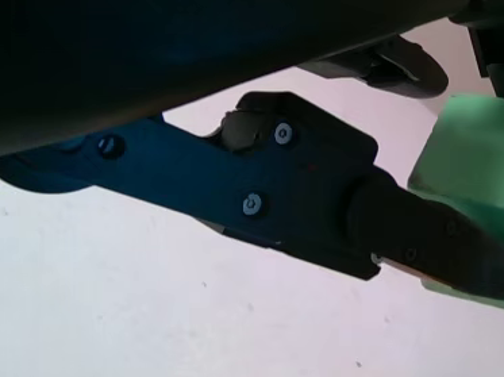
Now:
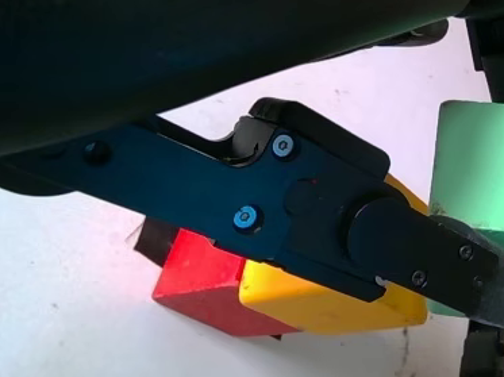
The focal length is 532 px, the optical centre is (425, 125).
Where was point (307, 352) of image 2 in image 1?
out of view
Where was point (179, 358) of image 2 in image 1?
out of view
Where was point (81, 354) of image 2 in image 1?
out of view
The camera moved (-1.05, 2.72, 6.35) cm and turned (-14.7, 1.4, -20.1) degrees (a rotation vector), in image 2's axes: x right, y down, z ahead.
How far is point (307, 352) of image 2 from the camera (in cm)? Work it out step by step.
Match in image 1: out of view, so can't triangulate
Depth ≈ 25.9 cm
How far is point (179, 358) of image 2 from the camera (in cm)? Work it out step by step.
Match in image 1: out of view, so can't triangulate
Depth ≈ 20.4 cm
